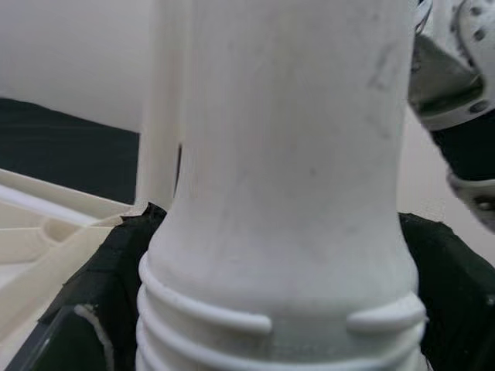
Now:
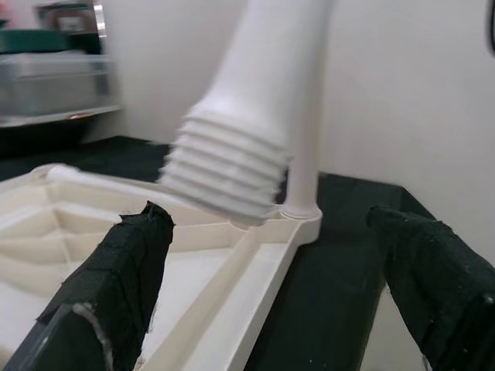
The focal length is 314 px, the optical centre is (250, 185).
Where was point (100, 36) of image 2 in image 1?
out of view
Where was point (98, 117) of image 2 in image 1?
out of view
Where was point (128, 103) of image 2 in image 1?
out of view
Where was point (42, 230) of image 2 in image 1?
out of view
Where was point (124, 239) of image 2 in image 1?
on the gripper
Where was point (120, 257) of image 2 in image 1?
on the gripper
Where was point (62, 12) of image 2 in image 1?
out of view
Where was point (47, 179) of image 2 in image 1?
out of view
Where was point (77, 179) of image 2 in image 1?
out of view
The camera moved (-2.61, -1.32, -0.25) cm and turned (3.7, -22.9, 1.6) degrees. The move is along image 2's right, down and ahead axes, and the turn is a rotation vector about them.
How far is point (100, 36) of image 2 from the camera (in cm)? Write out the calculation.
Same point in image 1: out of view, so can't triangulate
Estimated depth ≈ 82.3 cm
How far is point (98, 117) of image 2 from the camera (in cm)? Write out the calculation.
Same point in image 1: out of view, so can't triangulate
Estimated depth ≈ 86.5 cm
